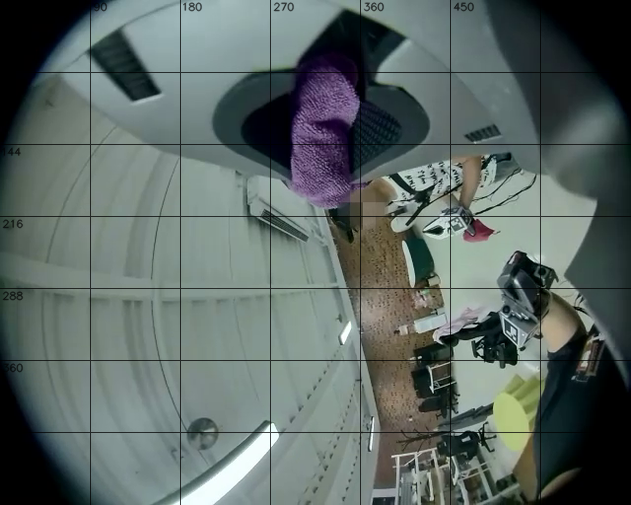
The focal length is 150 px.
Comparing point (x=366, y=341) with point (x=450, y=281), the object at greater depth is point (x=366, y=341).
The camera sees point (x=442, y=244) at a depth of 2.63 m.
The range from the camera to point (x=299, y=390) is 1.64 m.
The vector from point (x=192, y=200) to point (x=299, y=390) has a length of 2.66 m.
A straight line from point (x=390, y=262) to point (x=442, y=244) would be 1.70 m long.
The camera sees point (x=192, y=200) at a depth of 1.15 m.
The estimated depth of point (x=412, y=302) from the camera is 3.74 m.
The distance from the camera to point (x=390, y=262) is 4.21 m.
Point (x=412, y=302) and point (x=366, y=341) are 1.79 m apart.
